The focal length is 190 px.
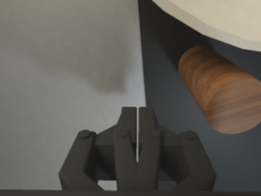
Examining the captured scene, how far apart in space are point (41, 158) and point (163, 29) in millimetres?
132

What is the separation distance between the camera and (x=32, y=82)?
12.0 centimetres

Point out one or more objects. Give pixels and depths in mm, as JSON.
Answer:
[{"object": "cylinder", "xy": [224, 91], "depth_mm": 67}]

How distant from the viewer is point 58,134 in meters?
0.140

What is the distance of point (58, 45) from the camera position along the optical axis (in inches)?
4.25

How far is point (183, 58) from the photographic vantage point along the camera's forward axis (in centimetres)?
10.5

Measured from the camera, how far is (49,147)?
14.7 centimetres

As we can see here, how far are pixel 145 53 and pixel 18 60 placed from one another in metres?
0.076

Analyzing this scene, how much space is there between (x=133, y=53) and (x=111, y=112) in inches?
1.75

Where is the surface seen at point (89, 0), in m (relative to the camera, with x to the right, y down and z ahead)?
(-0.022, -0.052, 0.096)

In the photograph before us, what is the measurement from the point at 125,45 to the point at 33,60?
0.056 m

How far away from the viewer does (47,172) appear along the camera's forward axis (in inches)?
6.31

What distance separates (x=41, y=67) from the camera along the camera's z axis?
11.5cm

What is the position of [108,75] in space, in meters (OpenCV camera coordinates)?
(-0.014, -0.014, 0.117)

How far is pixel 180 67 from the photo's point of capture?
0.108 metres
